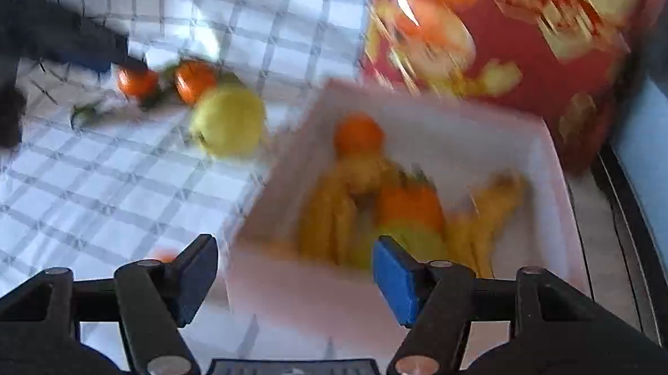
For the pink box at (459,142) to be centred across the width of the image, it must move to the left.
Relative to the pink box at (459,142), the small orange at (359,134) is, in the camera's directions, 86 mm to the left, 6 mm up and 1 mm back.
